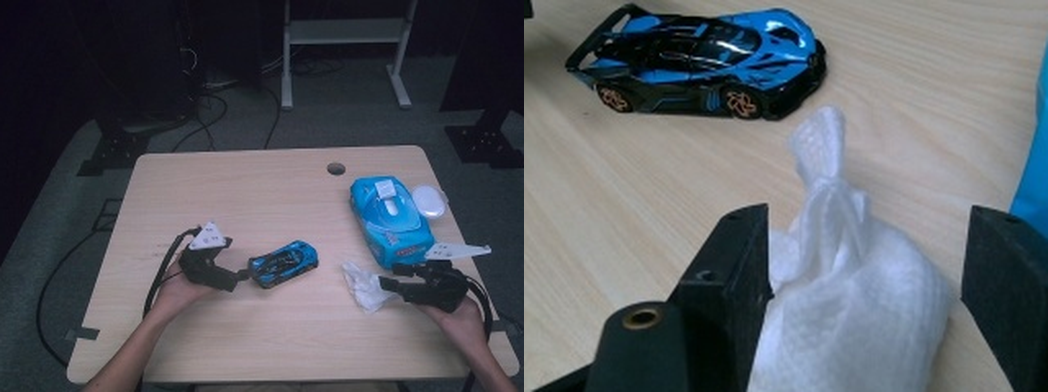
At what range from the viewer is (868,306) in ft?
0.366

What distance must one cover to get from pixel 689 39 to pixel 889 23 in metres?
0.116

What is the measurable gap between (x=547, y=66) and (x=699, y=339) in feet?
1.167

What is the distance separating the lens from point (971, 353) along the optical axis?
13.5 centimetres

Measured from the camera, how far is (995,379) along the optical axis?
0.420 ft

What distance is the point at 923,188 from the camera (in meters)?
0.180

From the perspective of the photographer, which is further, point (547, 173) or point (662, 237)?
point (547, 173)

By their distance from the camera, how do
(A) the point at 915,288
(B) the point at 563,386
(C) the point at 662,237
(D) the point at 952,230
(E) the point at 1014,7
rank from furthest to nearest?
(E) the point at 1014,7, (C) the point at 662,237, (D) the point at 952,230, (A) the point at 915,288, (B) the point at 563,386

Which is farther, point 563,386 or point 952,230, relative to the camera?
point 952,230

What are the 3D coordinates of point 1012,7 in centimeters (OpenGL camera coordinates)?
(12.5, 10.5, -23.9)

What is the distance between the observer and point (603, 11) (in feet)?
1.308

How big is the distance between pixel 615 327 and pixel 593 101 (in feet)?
0.890

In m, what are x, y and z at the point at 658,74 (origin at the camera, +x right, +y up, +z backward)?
(-0.070, 0.067, -0.255)

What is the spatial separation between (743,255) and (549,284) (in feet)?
0.543

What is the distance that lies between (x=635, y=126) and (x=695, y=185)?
75mm

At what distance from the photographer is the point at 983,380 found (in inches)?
5.06

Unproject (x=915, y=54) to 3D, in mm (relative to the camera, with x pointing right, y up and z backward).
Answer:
(70, 77, -237)

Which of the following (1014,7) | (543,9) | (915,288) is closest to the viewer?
(915,288)

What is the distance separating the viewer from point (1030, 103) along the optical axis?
0.192m

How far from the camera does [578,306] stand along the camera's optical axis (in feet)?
0.644

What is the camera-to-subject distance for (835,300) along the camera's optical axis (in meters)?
0.112

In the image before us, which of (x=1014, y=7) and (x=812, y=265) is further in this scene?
(x=1014, y=7)

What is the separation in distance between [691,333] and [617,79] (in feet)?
0.737
